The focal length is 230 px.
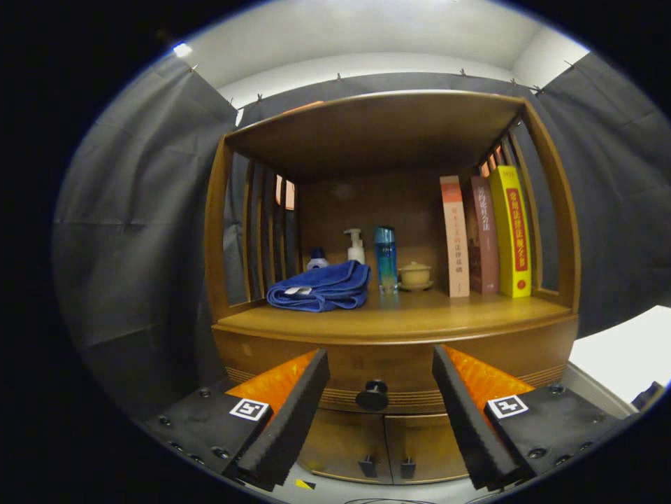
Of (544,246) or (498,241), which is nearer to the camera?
(498,241)

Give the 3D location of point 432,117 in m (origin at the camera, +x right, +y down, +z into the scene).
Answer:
(0.168, -0.303, 0.339)

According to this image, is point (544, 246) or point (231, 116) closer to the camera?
point (544, 246)

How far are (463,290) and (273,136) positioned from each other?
21.37 inches

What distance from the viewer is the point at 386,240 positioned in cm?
57.0

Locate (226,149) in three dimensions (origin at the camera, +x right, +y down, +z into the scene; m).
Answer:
(-0.253, -0.255, 0.416)

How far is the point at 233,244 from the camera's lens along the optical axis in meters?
1.097

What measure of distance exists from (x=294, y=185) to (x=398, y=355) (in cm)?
65.0

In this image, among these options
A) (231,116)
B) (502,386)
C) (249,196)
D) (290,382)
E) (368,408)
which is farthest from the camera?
(231,116)

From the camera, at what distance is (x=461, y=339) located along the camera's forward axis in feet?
0.734

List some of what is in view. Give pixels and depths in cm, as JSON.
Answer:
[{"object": "round dark knob", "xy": [373, 395], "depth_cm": 21.8}, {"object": "soft folded blue towel", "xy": [320, 286], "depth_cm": 43.7}, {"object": "countertop", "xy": [400, 319], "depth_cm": 32.1}, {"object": "small lidded cup", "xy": [416, 274], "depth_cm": 53.0}]

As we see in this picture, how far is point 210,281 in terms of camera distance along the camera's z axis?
0.368 metres

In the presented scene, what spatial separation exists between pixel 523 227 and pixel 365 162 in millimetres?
436

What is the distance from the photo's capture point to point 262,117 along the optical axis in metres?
1.325

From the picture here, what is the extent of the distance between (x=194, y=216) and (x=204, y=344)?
0.686 metres

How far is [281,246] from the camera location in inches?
24.32

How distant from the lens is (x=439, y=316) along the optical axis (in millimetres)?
305

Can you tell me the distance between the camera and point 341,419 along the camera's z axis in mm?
263
